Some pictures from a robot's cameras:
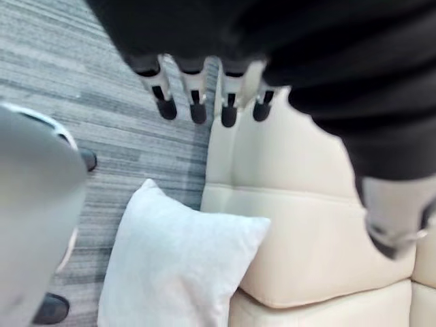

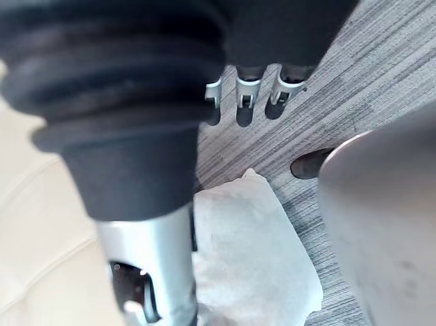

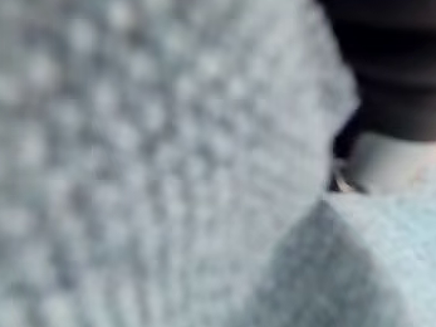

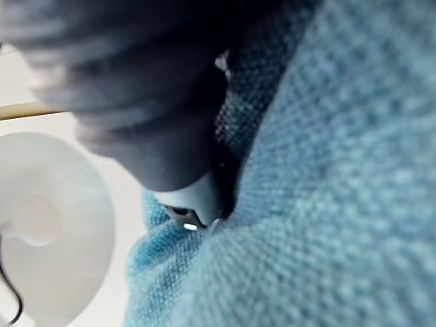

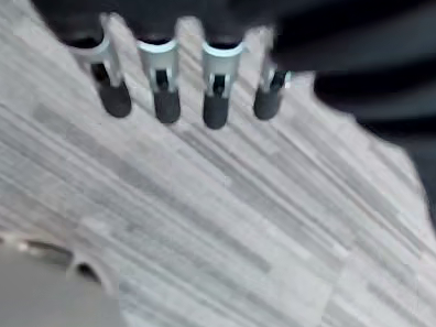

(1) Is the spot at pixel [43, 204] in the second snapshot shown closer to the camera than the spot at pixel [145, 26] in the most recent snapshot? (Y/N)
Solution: N.
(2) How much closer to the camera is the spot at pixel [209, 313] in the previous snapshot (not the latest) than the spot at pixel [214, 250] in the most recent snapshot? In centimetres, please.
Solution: 60.7
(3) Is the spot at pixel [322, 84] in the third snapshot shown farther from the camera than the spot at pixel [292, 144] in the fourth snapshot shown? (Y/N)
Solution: N.
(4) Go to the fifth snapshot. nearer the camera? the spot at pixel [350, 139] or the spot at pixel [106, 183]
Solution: spot at pixel [106, 183]
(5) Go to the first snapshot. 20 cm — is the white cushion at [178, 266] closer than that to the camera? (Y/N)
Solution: N.
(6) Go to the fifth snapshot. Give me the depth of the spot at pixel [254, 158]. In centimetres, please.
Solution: 75.8
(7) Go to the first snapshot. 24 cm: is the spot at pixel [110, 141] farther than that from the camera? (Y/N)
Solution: Y.
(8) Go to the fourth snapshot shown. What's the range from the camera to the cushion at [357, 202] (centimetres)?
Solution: 6.2
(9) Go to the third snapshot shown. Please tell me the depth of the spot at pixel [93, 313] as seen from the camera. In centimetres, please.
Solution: 5.4
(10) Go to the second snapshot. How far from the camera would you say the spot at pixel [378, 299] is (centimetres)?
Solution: 10.7
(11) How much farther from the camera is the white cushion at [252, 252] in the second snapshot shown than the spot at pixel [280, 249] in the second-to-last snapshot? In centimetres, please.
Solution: 28.1
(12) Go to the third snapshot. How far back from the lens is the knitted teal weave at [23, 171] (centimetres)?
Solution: 3.5
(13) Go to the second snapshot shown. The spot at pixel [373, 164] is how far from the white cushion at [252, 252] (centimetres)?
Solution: 27.9
